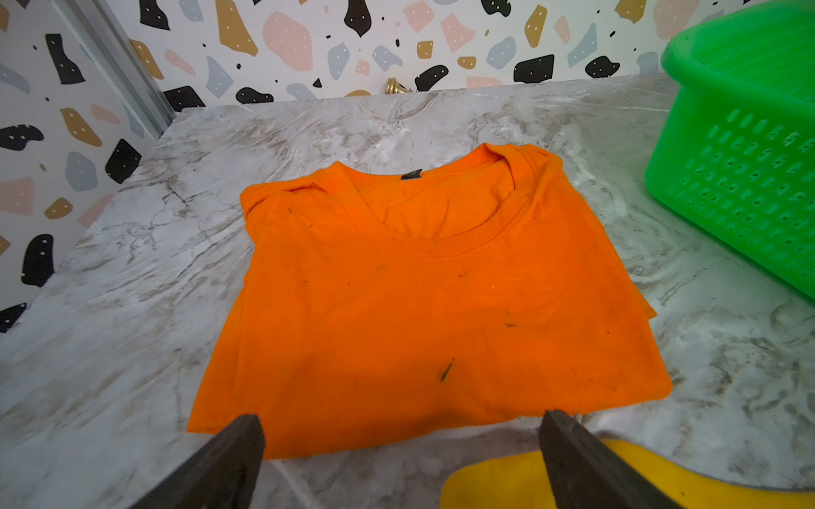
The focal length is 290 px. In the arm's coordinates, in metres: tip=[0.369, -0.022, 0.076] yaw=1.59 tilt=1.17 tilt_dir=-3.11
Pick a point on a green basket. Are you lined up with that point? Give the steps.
Green basket: pixel (731, 168)
Going straight down, the gripper lands at: (406, 455)
Gap right in the picture ≈ 0.210 m
Gap up in the picture ≈ 0.136 m
Picture right, in the arm's axes = (cos(yaw), sin(yaw)) = (cos(1.59), sin(1.59)) = (-0.019, 1.000)
Picture up, in the arm's axes = (-sin(yaw), cos(yaw)) = (-1.000, -0.019)
Move = gap right · picture right + gap up · picture up = 0.210 · (-0.019, 1.000) + 0.136 · (-1.000, -0.019) = (-0.140, 0.207) m
Goal = tip + move = (0.369, -0.022) + (-0.140, 0.207) = (0.229, 0.185) m
Length of the move = √((-0.140)² + 0.207²) = 0.250 m
Lined up (within 0.02 m)? 0.250 ≥ 0.02, so no
